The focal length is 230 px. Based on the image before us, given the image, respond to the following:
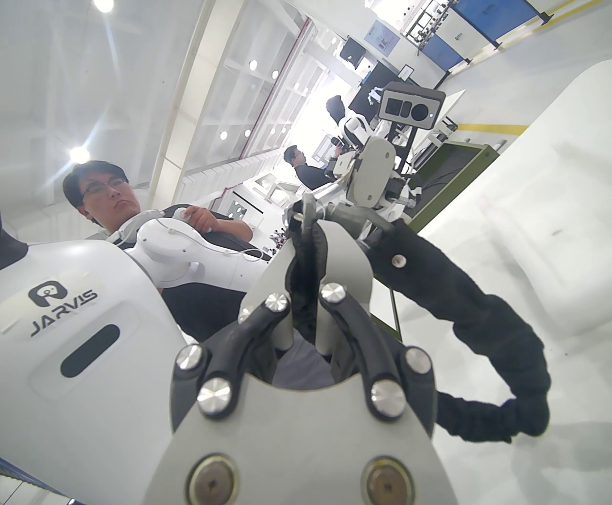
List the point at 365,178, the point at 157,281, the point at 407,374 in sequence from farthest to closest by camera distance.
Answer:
1. the point at 157,281
2. the point at 365,178
3. the point at 407,374

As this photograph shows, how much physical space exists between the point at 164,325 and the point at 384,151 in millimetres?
370

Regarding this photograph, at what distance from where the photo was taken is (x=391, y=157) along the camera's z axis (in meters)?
0.205

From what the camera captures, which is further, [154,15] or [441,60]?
[441,60]

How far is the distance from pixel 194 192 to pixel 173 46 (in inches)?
107.29

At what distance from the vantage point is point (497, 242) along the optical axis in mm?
362

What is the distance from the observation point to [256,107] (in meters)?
5.728

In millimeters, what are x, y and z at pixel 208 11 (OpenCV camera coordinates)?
(-1438, -3412, 3099)

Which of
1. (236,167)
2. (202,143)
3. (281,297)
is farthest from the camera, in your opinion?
(236,167)

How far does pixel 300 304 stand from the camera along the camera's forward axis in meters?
0.113

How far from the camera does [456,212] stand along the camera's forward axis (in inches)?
20.19

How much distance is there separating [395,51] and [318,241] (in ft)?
21.885

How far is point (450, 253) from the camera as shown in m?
0.449

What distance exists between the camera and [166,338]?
0.325 meters

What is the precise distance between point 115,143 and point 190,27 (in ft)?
6.668

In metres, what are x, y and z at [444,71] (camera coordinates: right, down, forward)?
(3.173, -3.965, 5.007)

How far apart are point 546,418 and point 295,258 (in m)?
0.235

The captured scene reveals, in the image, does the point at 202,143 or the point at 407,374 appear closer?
the point at 407,374

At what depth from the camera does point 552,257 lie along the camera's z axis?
254 millimetres

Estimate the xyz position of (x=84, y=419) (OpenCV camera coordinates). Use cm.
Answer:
(-23.8, 18.8, 21.9)

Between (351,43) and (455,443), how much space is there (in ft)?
21.470

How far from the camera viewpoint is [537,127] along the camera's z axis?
16.77 inches

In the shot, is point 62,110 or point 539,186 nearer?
point 539,186
